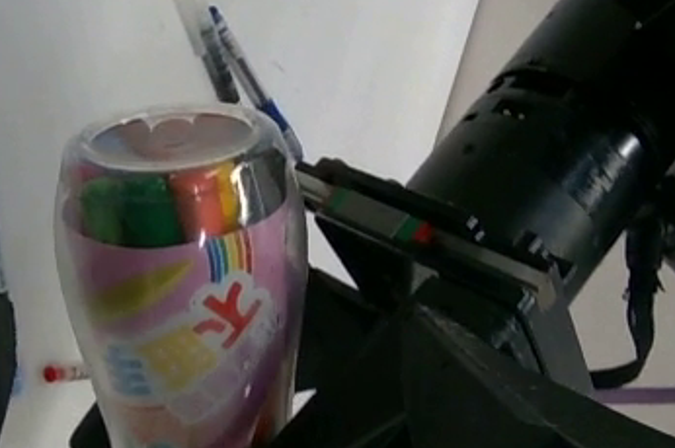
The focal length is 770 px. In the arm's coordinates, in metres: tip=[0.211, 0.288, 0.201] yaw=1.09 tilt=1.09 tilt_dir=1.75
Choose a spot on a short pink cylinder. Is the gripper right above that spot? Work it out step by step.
Short pink cylinder: at (180, 343)
Going straight down, the gripper lands at: (203, 316)
Gap right in the image ≈ -0.011 m
Gap up in the image ≈ 0.000 m
Image right, in the arm's axes = (cos(yaw), sin(yaw)) = (cos(1.09), sin(1.09)) = (0.462, 0.887)
Image up, in the arm's axes = (-sin(yaw), cos(yaw)) = (-0.887, 0.462)
Move = gap right * image right + gap up * image up = -0.011 * (0.462, 0.887) + 0.000 * (-0.887, 0.462) = (-0.005, -0.010) m
New position = tip + move = (0.211, 0.288) + (-0.005, -0.010) = (0.206, 0.278) m
Length of the move = sqrt((-0.005)^2 + (-0.010)^2) = 0.011 m
Lined up (within 0.02 m)? 0.011 < 0.02, so yes
